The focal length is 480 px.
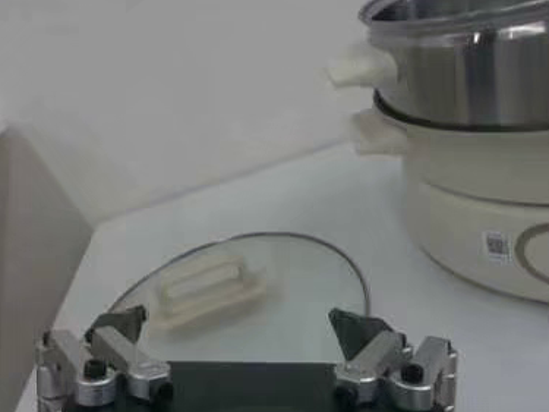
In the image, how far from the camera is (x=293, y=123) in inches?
28.11

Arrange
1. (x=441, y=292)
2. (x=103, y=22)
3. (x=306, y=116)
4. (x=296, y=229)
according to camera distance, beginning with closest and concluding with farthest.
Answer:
(x=441, y=292) < (x=296, y=229) < (x=103, y=22) < (x=306, y=116)

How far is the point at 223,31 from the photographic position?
643 mm

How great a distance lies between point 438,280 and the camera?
0.430 meters

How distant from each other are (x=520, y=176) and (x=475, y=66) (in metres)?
0.079

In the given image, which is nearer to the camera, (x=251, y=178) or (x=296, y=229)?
(x=296, y=229)

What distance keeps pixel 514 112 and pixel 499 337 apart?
163mm

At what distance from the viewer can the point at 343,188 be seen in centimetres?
61.5

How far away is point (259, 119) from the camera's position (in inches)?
27.77

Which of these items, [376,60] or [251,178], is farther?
[251,178]

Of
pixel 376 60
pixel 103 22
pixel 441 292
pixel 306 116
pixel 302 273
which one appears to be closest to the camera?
pixel 376 60

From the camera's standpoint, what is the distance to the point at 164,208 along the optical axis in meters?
0.715

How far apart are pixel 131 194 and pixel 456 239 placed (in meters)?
0.500

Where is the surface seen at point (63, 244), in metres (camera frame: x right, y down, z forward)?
(-0.345, 0.062, 0.755)

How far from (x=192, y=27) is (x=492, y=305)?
19.15 inches

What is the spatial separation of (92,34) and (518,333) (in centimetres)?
58.7

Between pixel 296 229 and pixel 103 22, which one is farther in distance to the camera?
pixel 103 22

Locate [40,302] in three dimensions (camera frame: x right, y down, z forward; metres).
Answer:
(-0.407, 0.168, 0.798)

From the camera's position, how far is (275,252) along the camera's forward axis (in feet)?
1.733

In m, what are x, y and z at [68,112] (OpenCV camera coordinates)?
(-0.298, -0.135, 0.663)

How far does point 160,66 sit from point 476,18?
46.8cm

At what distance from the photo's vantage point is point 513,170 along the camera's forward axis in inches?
12.90

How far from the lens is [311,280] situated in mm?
471
